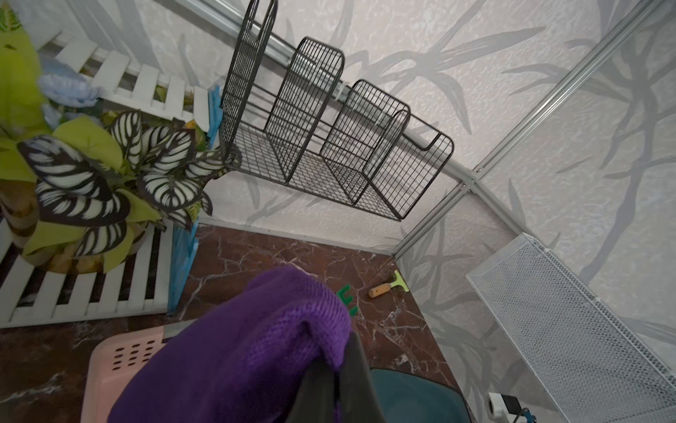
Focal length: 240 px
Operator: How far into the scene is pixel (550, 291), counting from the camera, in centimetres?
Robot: Pixel (550, 291) is at a depth of 58.2 cm.
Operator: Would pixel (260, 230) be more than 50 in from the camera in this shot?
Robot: no
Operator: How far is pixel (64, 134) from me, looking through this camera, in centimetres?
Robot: Looking through the camera, pixel (64, 134) is about 20.5 cm away.
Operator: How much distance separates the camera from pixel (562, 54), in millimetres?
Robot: Along the camera's viewing axis, pixel (562, 54) is 588 mm out.
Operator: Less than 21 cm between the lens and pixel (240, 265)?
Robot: no
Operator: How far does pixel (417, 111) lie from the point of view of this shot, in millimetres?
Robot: Measured from the camera, pixel (417, 111) is 576 mm away.
